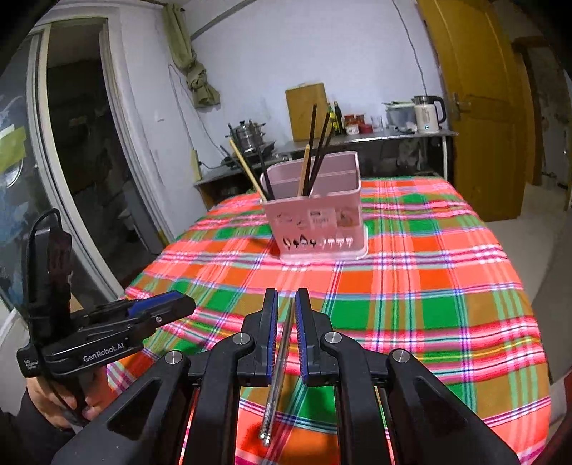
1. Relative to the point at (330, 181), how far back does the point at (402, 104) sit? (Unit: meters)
0.79
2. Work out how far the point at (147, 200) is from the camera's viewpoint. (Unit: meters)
1.33
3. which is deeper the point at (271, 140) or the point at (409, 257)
point at (271, 140)
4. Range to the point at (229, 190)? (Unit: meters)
1.66
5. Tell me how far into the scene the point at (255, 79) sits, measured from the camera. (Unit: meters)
1.43
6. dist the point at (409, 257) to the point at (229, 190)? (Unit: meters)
1.56
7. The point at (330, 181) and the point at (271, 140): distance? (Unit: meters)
1.59
